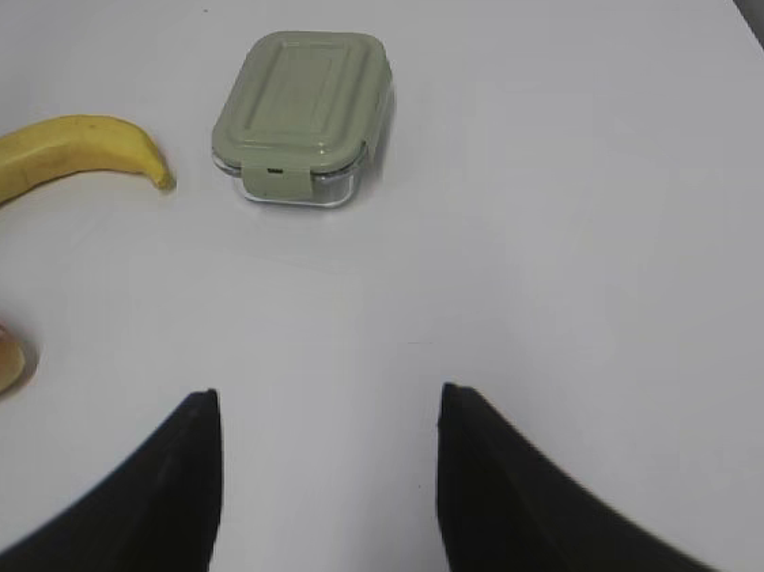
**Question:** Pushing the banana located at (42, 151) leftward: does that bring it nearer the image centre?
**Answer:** No

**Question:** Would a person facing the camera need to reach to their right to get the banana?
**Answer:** Yes

